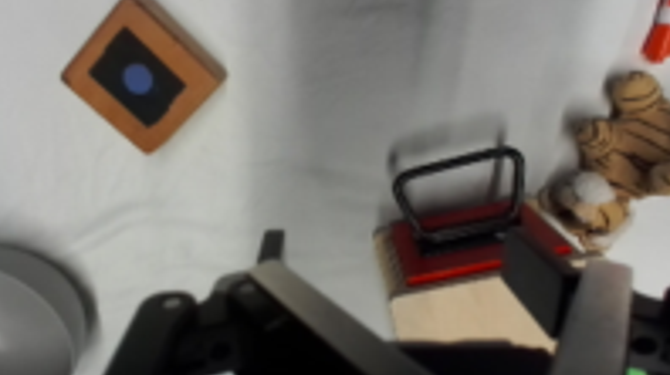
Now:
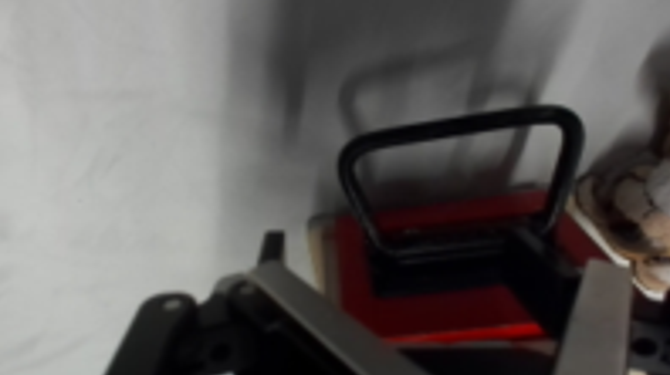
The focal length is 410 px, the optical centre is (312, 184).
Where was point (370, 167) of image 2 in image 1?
[412, 190]
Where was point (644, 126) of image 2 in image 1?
[571, 158]
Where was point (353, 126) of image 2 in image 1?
[398, 170]
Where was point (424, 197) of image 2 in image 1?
[445, 209]
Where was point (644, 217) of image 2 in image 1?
[573, 205]
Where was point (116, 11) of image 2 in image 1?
[268, 121]
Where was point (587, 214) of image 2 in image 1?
[548, 211]
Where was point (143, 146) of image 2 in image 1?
[277, 192]
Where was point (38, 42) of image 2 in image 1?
[226, 140]
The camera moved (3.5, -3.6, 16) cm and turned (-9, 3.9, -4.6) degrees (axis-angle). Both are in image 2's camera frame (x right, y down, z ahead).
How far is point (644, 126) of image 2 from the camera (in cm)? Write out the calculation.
In image 1: (571, 158)
Lens distortion: small
Without the rotation = (571, 158) rotated by (9, -3.9, 4.6) degrees = (541, 114)
Shift in x = 541 - 644 = -103 px
Pixels from centre = 541 - 312 = 229 px
Depth = (focal length * move right - pixels from centre * move ahead) / shift = (410 * 3.5 - 229 * 16) / (-103) = (1435 - 3664) / (-103) = -2229 / (-103) = 21.6 cm
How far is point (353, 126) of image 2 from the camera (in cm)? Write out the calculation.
In image 1: (398, 170)
Lens distortion: small
Without the rotation = (398, 170) rotated by (9, -3.9, 4.6) degrees = (374, 111)
Shift in x = 374 - 353 = 21 px
Pixels from centre = 374 - 312 = 62 px
Depth = (focal length * move right - pixels from centre * move ahead) / shift = (410 * 3.5 - 62 * 16) / 21 = (1435 - 992) / 21 = 443 / 21 = 21.1 cm
